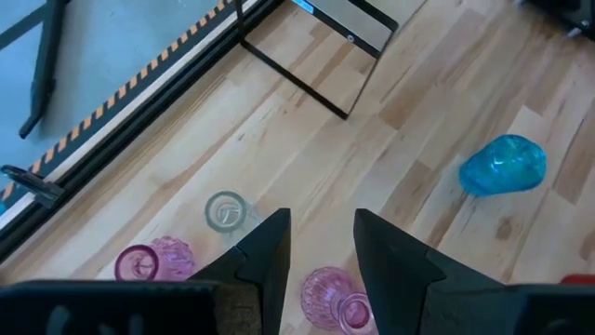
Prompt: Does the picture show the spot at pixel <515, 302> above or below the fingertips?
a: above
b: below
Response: b: below

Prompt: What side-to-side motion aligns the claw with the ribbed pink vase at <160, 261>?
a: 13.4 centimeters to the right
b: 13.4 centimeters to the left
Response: b: 13.4 centimeters to the left

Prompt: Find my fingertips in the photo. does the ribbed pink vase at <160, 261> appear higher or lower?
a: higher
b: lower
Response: b: lower

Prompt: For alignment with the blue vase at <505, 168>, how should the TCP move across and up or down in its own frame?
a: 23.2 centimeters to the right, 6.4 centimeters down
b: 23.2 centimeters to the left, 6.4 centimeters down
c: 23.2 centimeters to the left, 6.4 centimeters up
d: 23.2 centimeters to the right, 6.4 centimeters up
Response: a: 23.2 centimeters to the right, 6.4 centimeters down

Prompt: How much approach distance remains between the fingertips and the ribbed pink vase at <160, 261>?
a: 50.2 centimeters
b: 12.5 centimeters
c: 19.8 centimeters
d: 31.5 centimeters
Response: b: 12.5 centimeters

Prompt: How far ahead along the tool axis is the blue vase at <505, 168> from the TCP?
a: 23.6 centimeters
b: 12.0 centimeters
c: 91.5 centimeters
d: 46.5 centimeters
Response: a: 23.6 centimeters

